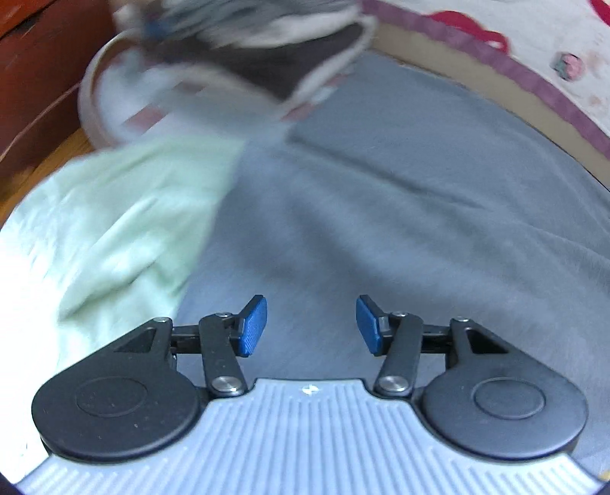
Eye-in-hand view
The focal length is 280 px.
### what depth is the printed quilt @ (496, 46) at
38.4 cm.

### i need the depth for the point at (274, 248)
23.9 cm.

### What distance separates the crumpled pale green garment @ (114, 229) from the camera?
21.7 cm.

